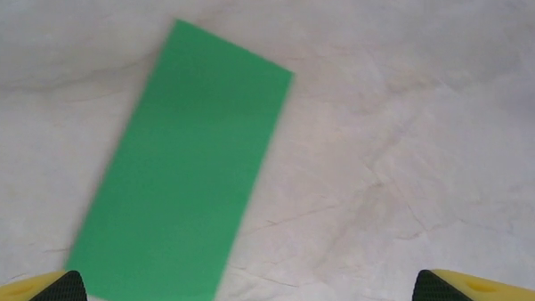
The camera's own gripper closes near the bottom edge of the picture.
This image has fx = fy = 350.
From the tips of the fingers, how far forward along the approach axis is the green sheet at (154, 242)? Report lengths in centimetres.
about 12.1 cm
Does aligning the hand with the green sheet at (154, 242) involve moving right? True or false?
false
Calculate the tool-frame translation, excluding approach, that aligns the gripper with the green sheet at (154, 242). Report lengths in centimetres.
left by 6.3 cm, down by 8.5 cm
